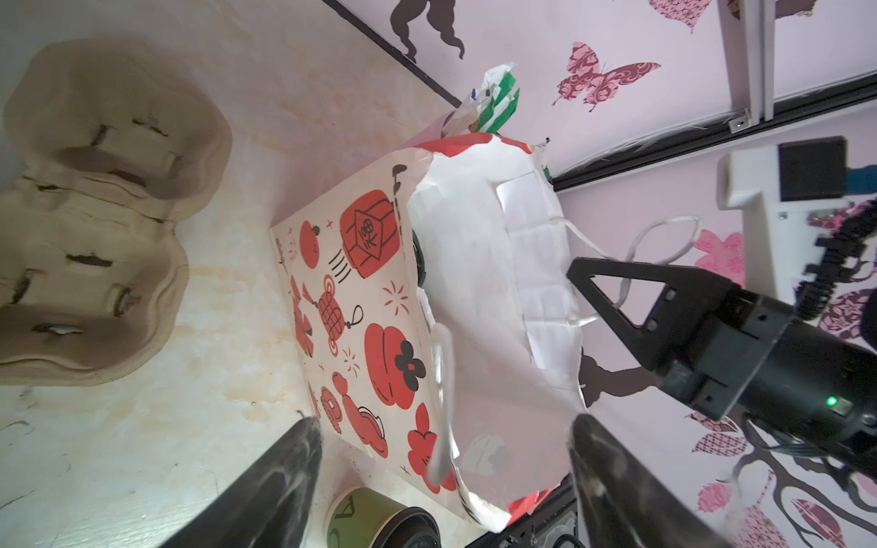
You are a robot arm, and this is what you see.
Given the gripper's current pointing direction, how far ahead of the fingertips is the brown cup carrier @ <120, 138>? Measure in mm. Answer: Approximately 199 millimeters
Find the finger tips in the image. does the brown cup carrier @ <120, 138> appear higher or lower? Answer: Higher
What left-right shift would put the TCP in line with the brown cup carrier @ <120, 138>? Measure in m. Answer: Left: 0.253 meters
